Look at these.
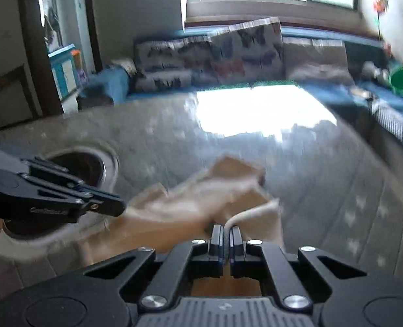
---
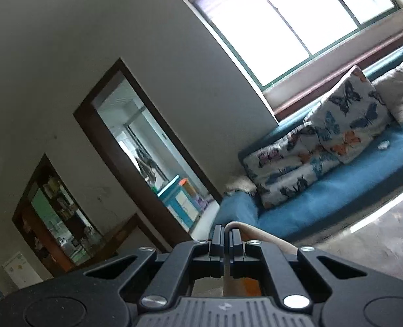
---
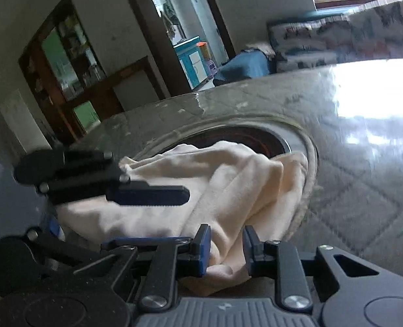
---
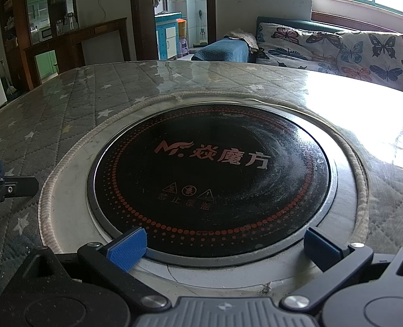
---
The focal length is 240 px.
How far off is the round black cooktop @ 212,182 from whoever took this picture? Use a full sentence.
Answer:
The distance from the camera to the round black cooktop @ 212,182 is 0.7 ft.
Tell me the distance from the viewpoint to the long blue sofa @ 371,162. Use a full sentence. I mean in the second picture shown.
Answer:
In camera coordinates, the long blue sofa @ 371,162 has a depth of 3.7 ft.
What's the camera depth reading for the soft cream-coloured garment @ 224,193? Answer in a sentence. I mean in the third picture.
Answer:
The distance from the camera to the soft cream-coloured garment @ 224,193 comes out to 0.7 ft.
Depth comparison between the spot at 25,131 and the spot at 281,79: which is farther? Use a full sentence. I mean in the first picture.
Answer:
Between the spot at 25,131 and the spot at 281,79, the more distant from the lens is the spot at 281,79.
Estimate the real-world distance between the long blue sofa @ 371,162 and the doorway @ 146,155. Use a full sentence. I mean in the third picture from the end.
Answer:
A string stretched from the long blue sofa @ 371,162 to the doorway @ 146,155 would measure 11.6 ft.
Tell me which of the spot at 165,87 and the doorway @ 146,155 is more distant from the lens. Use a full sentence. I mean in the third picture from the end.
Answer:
Comparing how far the spot at 165,87 and the doorway @ 146,155 are from the camera, the farther is the doorway @ 146,155.
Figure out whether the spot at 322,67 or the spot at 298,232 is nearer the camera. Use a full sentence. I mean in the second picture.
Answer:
Out of the spot at 298,232 and the spot at 322,67, closest to the camera is the spot at 298,232.
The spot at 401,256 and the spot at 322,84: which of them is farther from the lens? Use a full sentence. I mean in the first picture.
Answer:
Comparing the spot at 401,256 with the spot at 322,84, the object at greater depth is the spot at 322,84.
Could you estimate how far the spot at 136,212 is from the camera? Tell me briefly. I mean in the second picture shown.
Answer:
The depth of the spot at 136,212 is 8.2 ft.
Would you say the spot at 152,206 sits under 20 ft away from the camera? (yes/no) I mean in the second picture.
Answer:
yes
